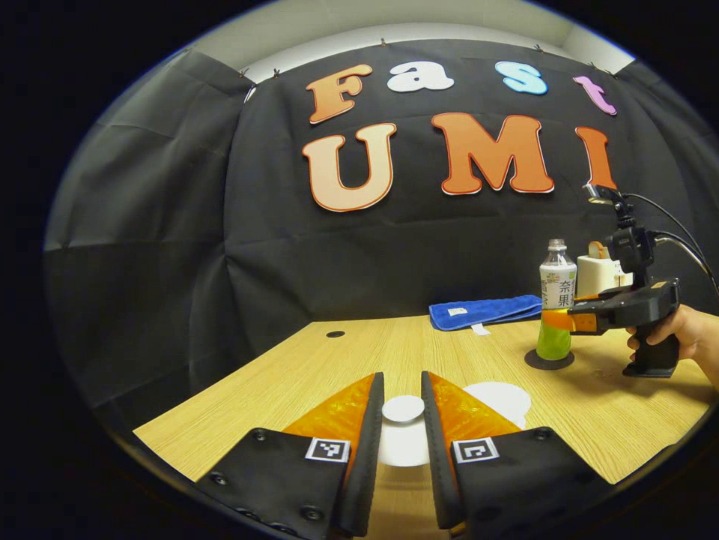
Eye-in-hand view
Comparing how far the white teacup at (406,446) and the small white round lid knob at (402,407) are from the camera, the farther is the small white round lid knob.
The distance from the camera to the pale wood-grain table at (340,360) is 0.505 metres.
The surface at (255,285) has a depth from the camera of 0.803 metres.
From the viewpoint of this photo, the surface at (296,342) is 0.640 metres away.
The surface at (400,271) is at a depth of 0.729 metres.
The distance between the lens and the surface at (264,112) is 0.743 metres.
